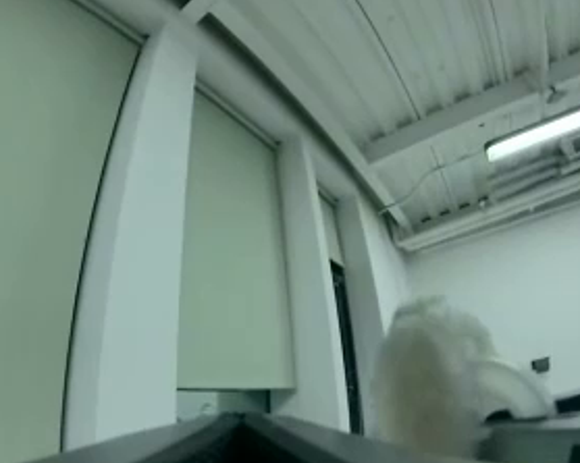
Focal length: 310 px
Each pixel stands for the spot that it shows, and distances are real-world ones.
(1) Can you measure the spot at (265, 55) to the spot at (493, 34)? Reply in plain English.
Solution: A string stretched from the spot at (265, 55) to the spot at (493, 34) would measure 1.39 metres.
(2) depth check: the spot at (265, 55) vs the spot at (423, 123), which is farther
Reply in plain English.
Solution: Between the spot at (265, 55) and the spot at (423, 123), the more distant from the lens is the spot at (423, 123).
(3) The spot at (13, 281): less than 1 metre from camera?
Solution: Yes.
(4) How far does the camera sit from the spot at (111, 304)? Reply in plain English.
Solution: The spot at (111, 304) sits 0.62 metres from the camera.
(5) What's the camera's distance to the spot at (493, 34)? Reply in plain English.
Solution: In camera coordinates, the spot at (493, 34) has a depth of 1.61 metres.
